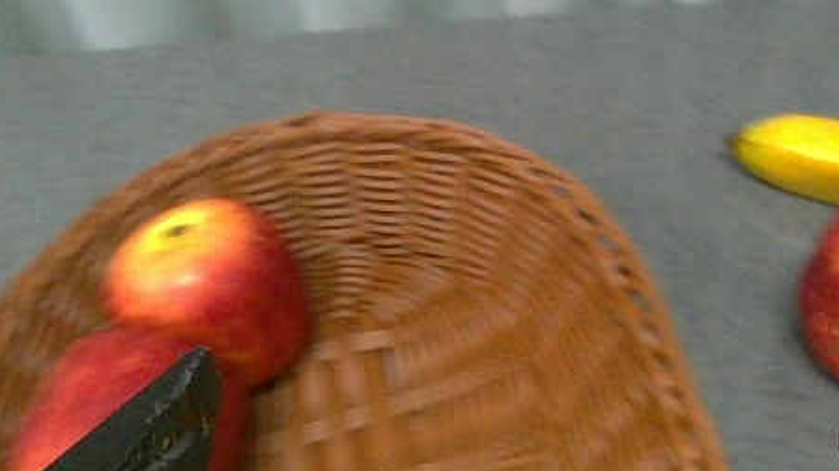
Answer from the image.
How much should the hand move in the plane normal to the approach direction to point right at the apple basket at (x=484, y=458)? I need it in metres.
0.003 metres right / 0.145 metres down.
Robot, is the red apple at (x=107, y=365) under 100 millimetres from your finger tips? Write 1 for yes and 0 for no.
0
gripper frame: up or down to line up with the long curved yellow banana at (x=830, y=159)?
Down.
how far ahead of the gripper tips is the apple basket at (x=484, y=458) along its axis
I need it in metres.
~0.110 metres.
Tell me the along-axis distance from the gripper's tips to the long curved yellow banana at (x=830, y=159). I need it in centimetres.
~24.0 centimetres.
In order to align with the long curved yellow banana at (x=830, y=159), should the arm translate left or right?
Right.
